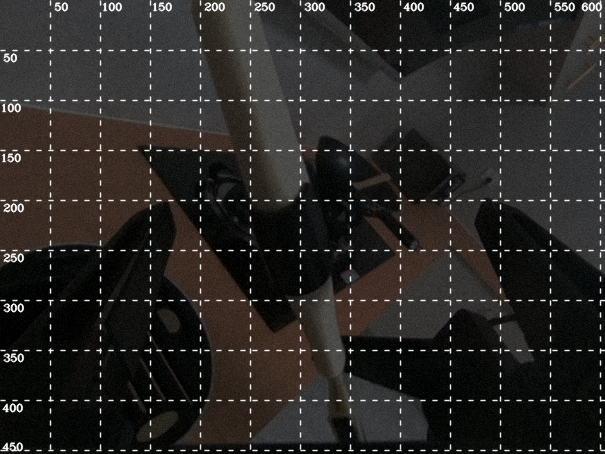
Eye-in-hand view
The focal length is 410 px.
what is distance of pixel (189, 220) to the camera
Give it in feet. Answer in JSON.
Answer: {"value_ft": 2.3}
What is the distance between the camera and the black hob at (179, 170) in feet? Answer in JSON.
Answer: {"value_ft": 2.5}
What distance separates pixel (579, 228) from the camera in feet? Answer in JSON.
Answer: {"value_ft": 6.1}
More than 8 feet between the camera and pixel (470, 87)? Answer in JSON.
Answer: {"value": false}
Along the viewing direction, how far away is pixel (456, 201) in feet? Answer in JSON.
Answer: {"value_ft": 6.9}
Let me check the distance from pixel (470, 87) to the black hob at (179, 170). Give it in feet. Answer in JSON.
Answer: {"value_ft": 5.5}
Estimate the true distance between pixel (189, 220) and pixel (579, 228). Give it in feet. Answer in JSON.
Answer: {"value_ft": 6.1}
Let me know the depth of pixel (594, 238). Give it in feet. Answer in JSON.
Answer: {"value_ft": 6.0}
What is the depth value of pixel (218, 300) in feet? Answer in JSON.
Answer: {"value_ft": 2.0}
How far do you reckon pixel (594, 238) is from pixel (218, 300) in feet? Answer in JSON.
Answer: {"value_ft": 6.2}
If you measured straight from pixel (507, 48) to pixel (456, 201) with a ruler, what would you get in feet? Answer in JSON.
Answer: {"value_ft": 2.4}
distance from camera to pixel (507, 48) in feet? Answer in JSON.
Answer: {"value_ft": 5.5}
